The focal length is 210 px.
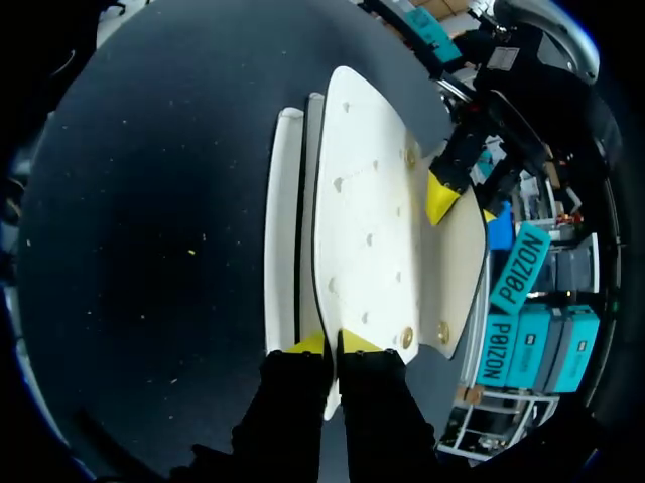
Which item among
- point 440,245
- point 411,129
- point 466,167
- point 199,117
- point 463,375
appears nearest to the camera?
point 199,117

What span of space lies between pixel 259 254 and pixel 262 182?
0.146ft

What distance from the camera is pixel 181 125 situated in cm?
8.7

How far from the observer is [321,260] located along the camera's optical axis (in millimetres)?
97

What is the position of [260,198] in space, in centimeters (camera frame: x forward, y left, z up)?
(12.3, 4.5, 3.2)

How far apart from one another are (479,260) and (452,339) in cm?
7.1

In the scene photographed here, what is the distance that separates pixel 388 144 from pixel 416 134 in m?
0.194

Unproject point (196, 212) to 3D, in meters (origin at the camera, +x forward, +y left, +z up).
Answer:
(0.096, 0.074, 0.020)

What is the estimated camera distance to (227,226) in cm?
10.8

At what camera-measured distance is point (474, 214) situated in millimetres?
136

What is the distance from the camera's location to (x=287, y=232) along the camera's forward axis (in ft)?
0.430

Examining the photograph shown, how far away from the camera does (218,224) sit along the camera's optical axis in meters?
0.105

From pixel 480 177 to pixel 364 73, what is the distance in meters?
0.822

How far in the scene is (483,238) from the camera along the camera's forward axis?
5.07 inches

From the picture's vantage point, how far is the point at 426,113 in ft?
1.127

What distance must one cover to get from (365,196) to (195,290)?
0.111 meters

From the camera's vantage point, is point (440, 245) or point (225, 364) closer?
point (225, 364)

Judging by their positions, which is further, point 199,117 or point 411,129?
point 411,129

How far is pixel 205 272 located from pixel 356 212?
90 millimetres

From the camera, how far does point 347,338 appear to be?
0.096 meters

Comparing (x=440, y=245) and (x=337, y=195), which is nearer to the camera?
(x=337, y=195)

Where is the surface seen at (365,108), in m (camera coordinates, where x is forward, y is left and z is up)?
(0.125, -0.022, 0.100)

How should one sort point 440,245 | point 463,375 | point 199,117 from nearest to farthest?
point 199,117
point 440,245
point 463,375
